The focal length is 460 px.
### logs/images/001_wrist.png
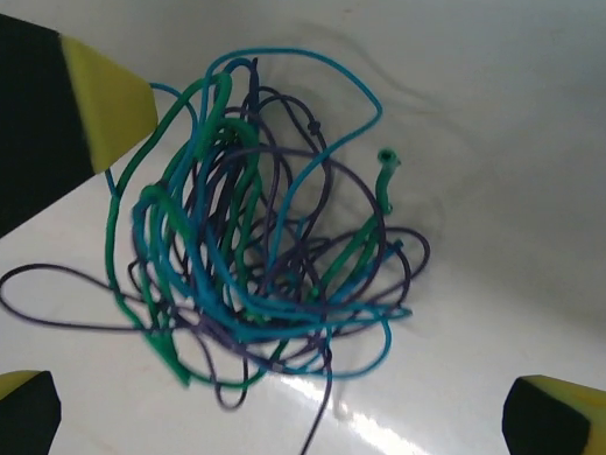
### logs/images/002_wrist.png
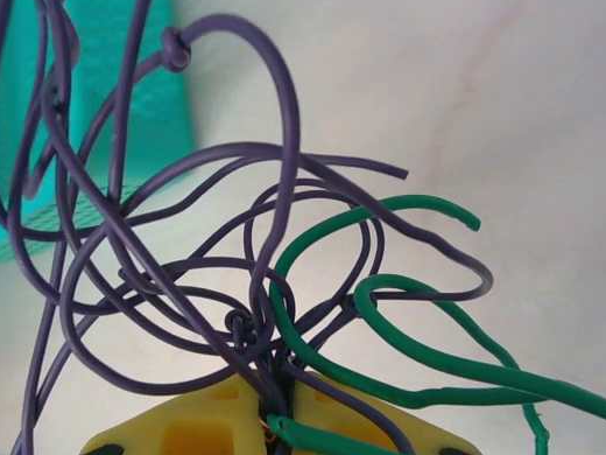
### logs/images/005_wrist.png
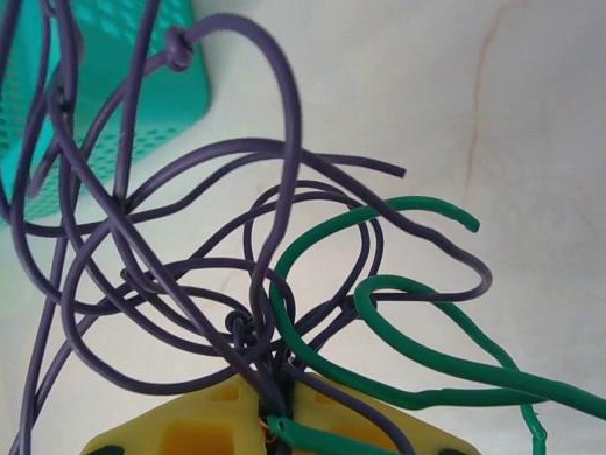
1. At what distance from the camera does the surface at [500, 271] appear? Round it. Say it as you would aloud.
seventeen centimetres
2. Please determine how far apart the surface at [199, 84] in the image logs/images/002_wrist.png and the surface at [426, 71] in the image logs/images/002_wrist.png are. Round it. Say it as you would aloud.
fourteen centimetres
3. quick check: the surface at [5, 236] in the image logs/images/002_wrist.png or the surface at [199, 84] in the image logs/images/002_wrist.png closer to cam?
the surface at [5, 236] in the image logs/images/002_wrist.png
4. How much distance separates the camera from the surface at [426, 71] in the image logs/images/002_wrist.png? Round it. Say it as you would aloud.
twenty-one centimetres
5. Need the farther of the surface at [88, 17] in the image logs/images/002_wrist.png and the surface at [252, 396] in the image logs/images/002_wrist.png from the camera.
the surface at [88, 17] in the image logs/images/002_wrist.png
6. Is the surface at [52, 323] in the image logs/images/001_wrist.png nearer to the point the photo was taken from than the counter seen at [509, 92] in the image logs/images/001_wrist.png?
no
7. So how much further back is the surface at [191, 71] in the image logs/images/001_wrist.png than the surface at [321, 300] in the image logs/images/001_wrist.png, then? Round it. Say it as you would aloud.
four centimetres
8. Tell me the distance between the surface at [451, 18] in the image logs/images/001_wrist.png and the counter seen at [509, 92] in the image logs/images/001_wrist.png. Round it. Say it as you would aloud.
three centimetres
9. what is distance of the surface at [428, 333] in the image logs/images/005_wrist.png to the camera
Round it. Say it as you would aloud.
nineteen centimetres
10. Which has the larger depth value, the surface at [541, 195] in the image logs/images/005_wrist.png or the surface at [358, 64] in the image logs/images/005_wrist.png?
the surface at [358, 64] in the image logs/images/005_wrist.png
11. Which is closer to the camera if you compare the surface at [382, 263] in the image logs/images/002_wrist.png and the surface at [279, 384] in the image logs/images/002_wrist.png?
the surface at [279, 384] in the image logs/images/002_wrist.png
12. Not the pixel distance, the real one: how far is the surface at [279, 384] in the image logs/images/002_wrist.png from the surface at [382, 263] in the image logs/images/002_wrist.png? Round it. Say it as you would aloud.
thirteen centimetres
